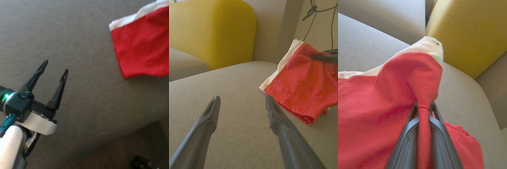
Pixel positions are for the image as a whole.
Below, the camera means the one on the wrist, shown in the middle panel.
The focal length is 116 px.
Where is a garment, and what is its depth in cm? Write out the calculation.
Position in the image: (303, 84)
Opposite edges: (286, 64), (335, 104)
Apparent span = sqrt((335 - 286)^2 + (104 - 64)^2) = 63 px
True span ≈ 13.5 cm
Distance = focal length * true span / apparent span = 116 * 13.5 / 63 = 24.9 cm
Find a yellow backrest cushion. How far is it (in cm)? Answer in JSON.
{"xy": [204, 30], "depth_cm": 64.5}
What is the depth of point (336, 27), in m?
0.690
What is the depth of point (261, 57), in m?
0.797
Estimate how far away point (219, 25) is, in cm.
59.5
